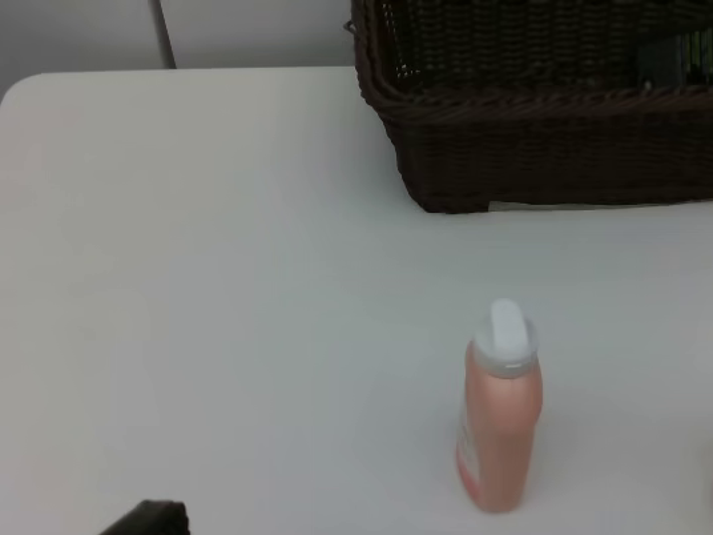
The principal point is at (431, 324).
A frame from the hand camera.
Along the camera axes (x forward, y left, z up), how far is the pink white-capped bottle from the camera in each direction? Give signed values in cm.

(34.6, -2.9, -4.4)

